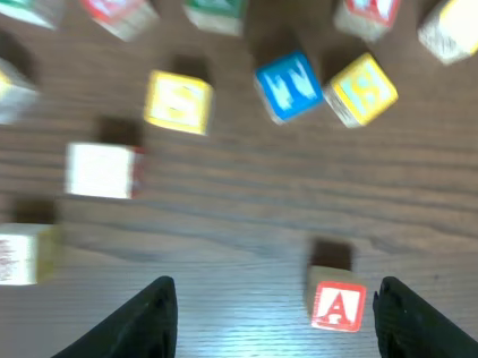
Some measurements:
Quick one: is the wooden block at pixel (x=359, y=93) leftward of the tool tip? no
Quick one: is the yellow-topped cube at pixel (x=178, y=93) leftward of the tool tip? yes
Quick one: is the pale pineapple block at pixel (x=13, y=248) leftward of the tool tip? yes
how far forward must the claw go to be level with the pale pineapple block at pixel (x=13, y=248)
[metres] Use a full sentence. Along where the gripper points, the separation between its tips and the pale pineapple block at pixel (x=13, y=248) is 0.09m.
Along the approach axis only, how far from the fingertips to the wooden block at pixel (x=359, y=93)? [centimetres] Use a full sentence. Ignoring sideways offset, the wooden block at pixel (x=359, y=93) is ahead of the fingertips along the approach axis by 14cm.
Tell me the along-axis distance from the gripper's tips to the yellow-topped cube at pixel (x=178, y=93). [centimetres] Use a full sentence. Along the tool axis, the yellow-topped cube at pixel (x=178, y=93) sits beyond the tool tip by 13cm.
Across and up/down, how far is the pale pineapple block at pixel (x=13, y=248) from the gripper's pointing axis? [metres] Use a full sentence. To center the pale pineapple block at pixel (x=13, y=248) on the tool axis, the gripper moves 0.15m left and 0.06m down.
